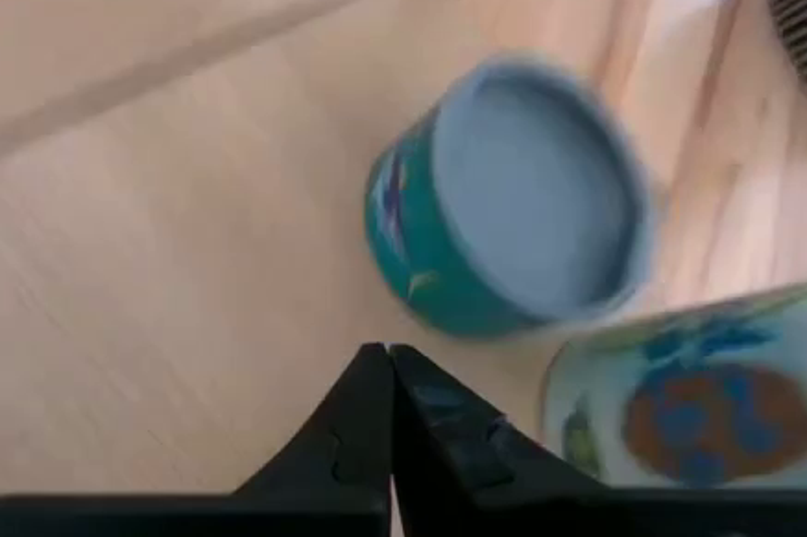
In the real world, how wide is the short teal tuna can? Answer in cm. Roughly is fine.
7
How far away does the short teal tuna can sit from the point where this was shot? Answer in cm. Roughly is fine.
14
